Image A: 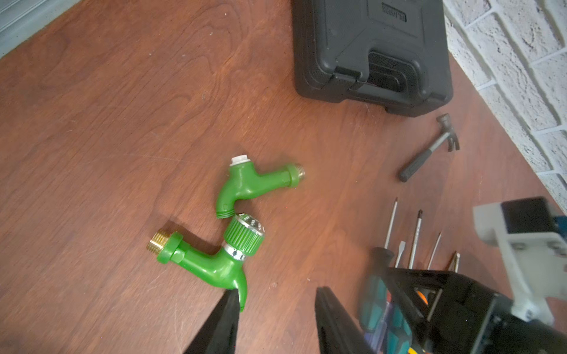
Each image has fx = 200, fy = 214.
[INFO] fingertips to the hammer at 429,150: 371mm.
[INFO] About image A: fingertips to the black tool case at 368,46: 262mm.
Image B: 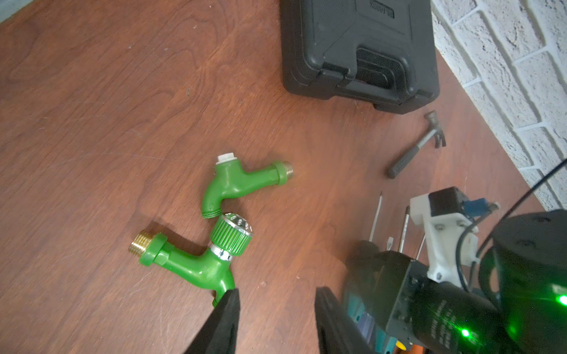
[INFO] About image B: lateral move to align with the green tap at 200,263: 75mm left.
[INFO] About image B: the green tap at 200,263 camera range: 185mm.
